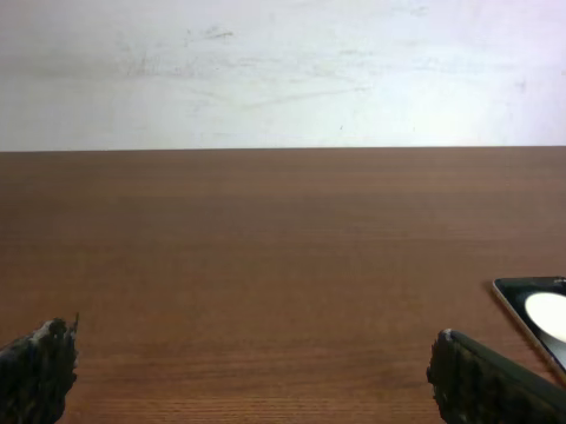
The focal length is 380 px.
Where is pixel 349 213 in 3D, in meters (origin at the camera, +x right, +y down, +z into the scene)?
(0.078, 0.002, 0.462)

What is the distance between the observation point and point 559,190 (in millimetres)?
523

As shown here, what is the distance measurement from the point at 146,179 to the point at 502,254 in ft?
1.445

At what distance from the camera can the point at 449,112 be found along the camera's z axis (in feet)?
2.000

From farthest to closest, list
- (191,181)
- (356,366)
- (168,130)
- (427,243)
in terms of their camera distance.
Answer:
1. (168,130)
2. (191,181)
3. (427,243)
4. (356,366)

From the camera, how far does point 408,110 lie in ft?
1.980

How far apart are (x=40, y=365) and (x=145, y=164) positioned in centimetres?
52.1

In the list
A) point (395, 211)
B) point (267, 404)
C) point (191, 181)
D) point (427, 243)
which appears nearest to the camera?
point (267, 404)

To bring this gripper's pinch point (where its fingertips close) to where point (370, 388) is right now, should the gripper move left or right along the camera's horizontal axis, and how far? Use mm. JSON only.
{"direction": "right", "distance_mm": 68}

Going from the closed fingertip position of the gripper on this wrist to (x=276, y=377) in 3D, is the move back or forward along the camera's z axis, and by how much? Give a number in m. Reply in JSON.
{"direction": "forward", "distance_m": 0.178}

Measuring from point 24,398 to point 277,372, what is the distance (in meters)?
0.223

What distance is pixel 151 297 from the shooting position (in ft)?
1.100

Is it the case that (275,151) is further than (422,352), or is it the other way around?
(275,151)

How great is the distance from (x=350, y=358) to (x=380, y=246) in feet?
0.489

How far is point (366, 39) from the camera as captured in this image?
1.782 ft

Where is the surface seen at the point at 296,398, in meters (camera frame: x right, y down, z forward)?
(0.009, 0.127, 0.260)

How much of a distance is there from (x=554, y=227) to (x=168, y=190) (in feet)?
1.518

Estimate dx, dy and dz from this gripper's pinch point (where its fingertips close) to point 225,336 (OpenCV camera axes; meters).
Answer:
(-0.039, 0.065, 0.207)

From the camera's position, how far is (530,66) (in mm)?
580

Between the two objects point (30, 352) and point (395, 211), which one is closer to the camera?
point (30, 352)

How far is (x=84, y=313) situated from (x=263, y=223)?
0.206m

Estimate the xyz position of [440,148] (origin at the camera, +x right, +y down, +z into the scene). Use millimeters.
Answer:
(254, -102, 635)

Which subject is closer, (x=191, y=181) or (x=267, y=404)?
(x=267, y=404)

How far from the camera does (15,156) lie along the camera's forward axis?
0.582 meters

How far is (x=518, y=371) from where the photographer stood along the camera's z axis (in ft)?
0.244

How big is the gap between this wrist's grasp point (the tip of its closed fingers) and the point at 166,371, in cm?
21.0

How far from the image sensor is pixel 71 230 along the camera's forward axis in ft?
1.371
